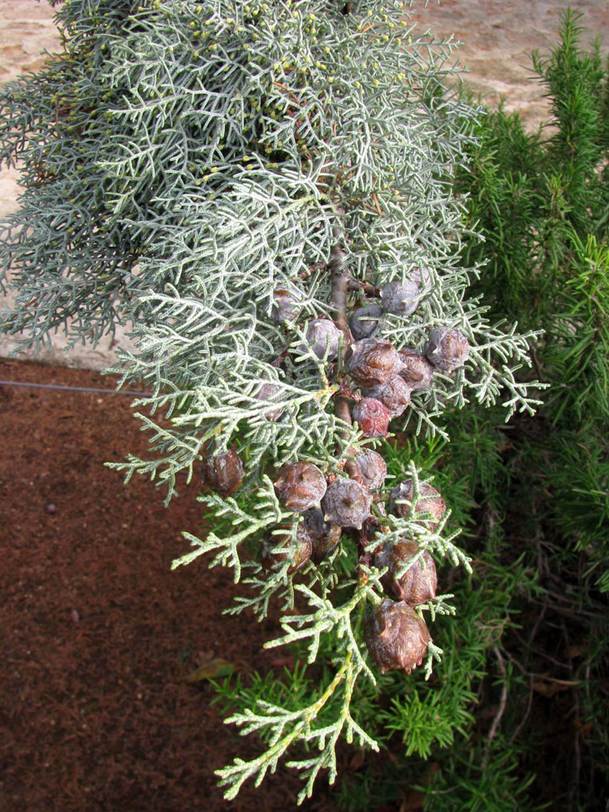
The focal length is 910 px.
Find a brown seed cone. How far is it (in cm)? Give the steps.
Position in the image: (395, 637)
Endpoints: (382, 601), (409, 673)
Apparent size = sqrt((409 - 382)**2 + (673 - 601)**2) = 77 px
True size ~ 2.3 cm
Distance from the camera = focal length * true size / apparent size = 910 * 2.3 / 77 = 27.2 cm
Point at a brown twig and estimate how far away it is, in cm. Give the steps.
Position in the image: (347, 337)
Endpoints: (338, 239), (352, 478)
Apparent size = sqrt((352 - 338)**2 + (478 - 239)**2) = 239 px
True size ~ 9.1 cm
Distance from the camera = focal length * true size / apparent size = 910 * 9.1 / 239 = 34.6 cm
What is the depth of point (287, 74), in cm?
36.9
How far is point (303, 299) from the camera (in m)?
0.33
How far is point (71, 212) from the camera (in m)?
0.42
